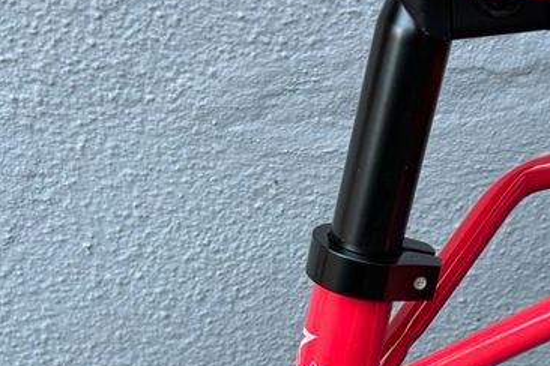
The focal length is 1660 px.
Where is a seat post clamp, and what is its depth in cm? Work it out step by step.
Position in the image: (373, 270)
Edge pixels: (308, 261), (438, 279)
Size in the image = √((438 - 308)² + (279 - 261)²) = 131 px
Real size ≈ 5.0 cm
Depth = focal length × real size / size in the image = 1660 × 5.0 / 131 = 63.4 cm
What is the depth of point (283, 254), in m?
0.959
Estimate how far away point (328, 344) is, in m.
0.647
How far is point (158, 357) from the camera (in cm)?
98.6
